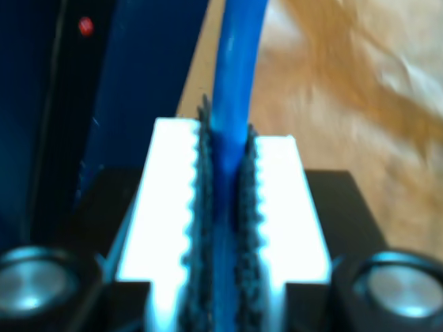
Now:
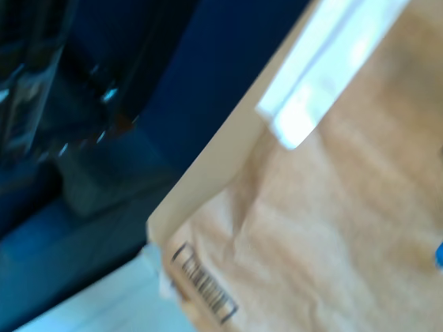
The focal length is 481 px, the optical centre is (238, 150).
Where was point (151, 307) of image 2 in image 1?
out of view
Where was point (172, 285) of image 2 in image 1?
out of view
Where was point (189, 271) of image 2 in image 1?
out of view
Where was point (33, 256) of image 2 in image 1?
out of view
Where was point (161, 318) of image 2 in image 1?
out of view
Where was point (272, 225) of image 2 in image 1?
out of view
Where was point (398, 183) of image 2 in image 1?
out of view
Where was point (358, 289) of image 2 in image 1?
out of view
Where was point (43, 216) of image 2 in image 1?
out of view
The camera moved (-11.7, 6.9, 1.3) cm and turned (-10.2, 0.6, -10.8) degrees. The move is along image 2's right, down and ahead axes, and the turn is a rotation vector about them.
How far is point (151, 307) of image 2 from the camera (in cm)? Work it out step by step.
Same point in image 1: out of view, so can't triangulate
Depth ≈ 187.0 cm
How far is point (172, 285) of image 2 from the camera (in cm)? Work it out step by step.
Same point in image 1: out of view, so can't triangulate
Depth ≈ 47.9 cm
